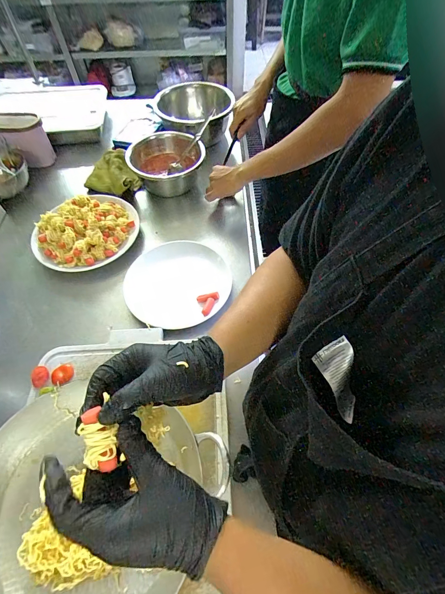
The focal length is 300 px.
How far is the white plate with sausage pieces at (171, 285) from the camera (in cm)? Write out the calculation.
Endpoints: (122, 285), (232, 285)
Real size ≈ 24.3 cm
Size in the image = 232 − 122 = 110 px
Distance = focal length × real size / size in the image = 300 × 24.3 / 110 = 66.3 cm
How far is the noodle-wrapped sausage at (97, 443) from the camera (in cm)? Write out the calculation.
Endpoints: (92, 408), (105, 472)
Real size ≈ 5.6 cm
Size in the image = √((105 − 92)² + (472 − 408)²) = 65 px
Distance = focal length × real size / size in the image = 300 × 5.6 / 65 = 25.8 cm
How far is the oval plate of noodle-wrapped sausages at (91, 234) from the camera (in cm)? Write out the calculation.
Endpoints: (31, 234), (138, 233)
Real size ≈ 26.6 cm
Size in the image = √((138 − 31)² + (234 − 233)²) = 107 px
Distance = focal length × real size / size in the image = 300 × 26.6 / 107 = 74.6 cm
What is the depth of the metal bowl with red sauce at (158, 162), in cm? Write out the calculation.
Endpoints: (124, 157), (205, 157)
Real size ≈ 22.4 cm
Size in the image = 205 − 124 = 81 px
Distance = focal length × real size / size in the image = 300 × 22.4 / 81 = 83.0 cm
